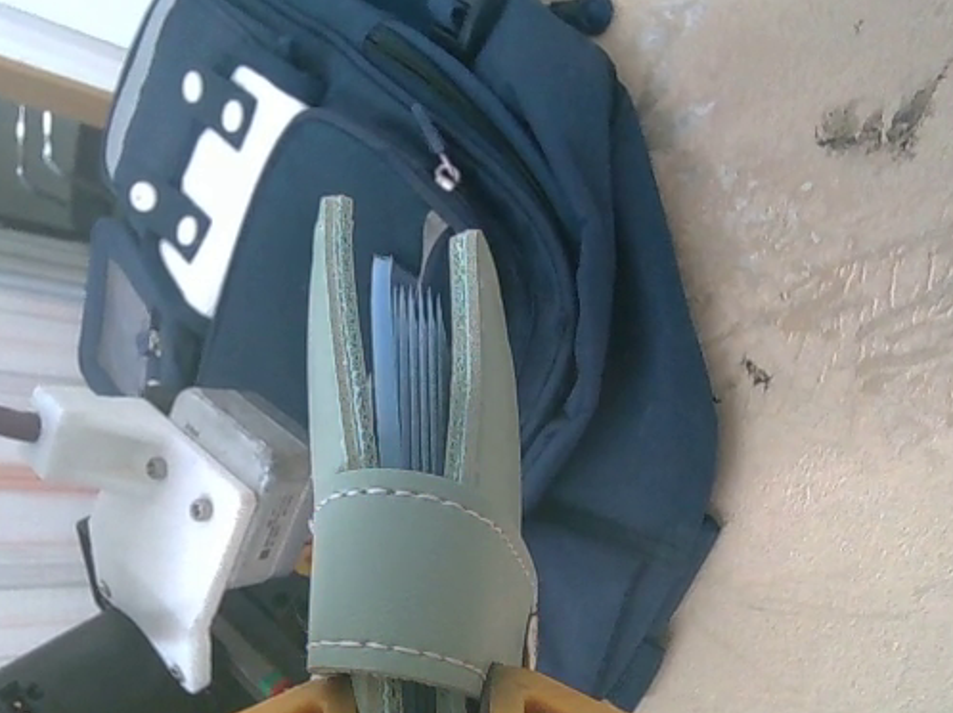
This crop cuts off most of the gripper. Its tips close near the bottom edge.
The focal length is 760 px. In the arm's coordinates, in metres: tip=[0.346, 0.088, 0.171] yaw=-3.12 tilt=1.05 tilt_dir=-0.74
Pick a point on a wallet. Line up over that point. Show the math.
Wallet: pixel (418, 559)
Going straight down, the gripper lands at: (926, 638)
Offset right in the image ≈ 0.009 m, ignoring height (the point only appears left of the landing spot because of the viewpoint)
Offset up in the image ≈ 0.019 m
Image right, in the arm's axes = (cos(yaw), sin(yaw)) = (cos(-3.12), sin(-3.12)) = (-1.000, -0.022)
Image up, in the arm's axes = (-sin(yaw), cos(yaw)) = (0.022, -1.000)
Move = offset right × image right + offset up × image up = 0.009 × (-1.000, -0.022) + 0.019 × (0.022, -1.000) = (-0.009, -0.019) m
Target = tip + move = (0.346, 0.088) + (-0.009, -0.019) = (0.337, 0.069) m
Length of the move = √((-0.009)² + (-0.019)²) = 0.021 m
Lined up before the move (within 0.02 m)? 0.021 ≥ 0.02, so no
